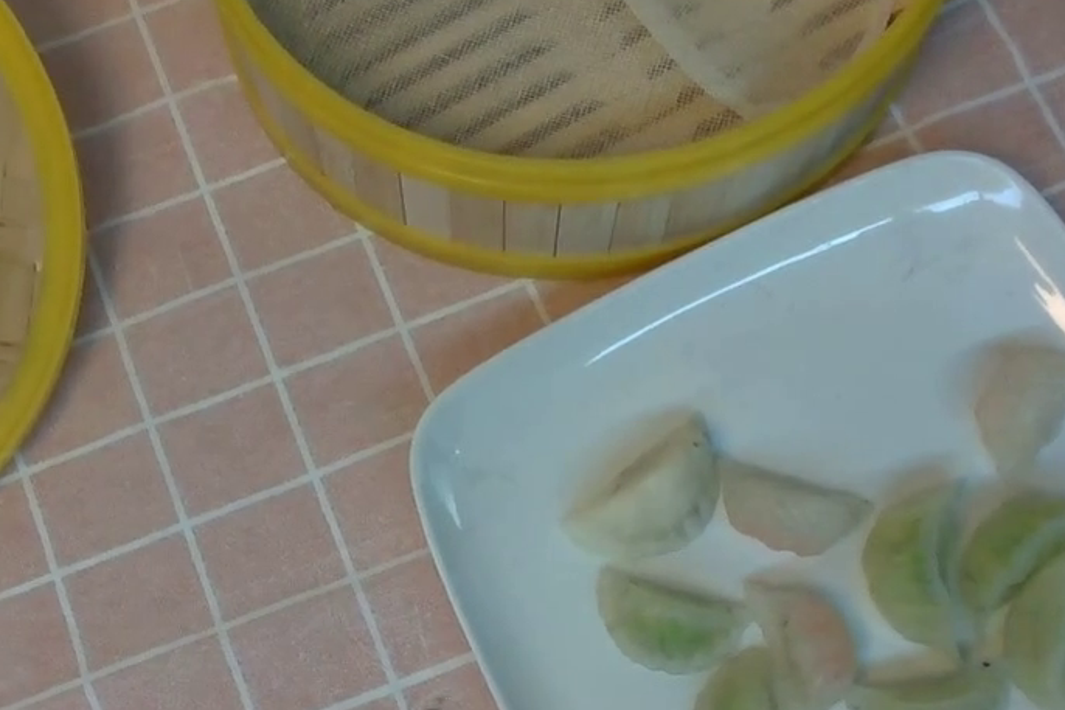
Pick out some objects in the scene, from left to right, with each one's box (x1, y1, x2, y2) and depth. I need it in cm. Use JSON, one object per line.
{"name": "white dumpling", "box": [564, 412, 719, 561], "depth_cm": 44.5}
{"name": "white dumpling", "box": [598, 567, 751, 674], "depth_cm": 44.1}
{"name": "white dumpling", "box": [720, 460, 871, 556], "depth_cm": 44.7}
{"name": "white dumpling", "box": [862, 482, 970, 653], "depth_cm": 43.8}

